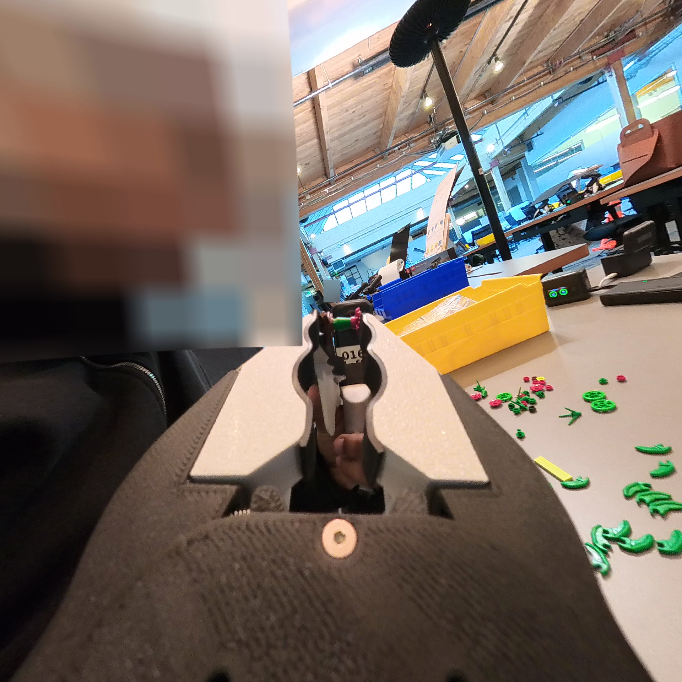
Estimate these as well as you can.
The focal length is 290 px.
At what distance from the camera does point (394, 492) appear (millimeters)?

74 millimeters

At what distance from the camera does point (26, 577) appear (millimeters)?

139 millimeters

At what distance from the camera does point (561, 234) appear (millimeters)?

2977 millimeters

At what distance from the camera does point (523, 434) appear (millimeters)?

295 millimeters

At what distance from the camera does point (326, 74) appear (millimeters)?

3411 millimeters

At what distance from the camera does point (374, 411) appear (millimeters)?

80 millimeters

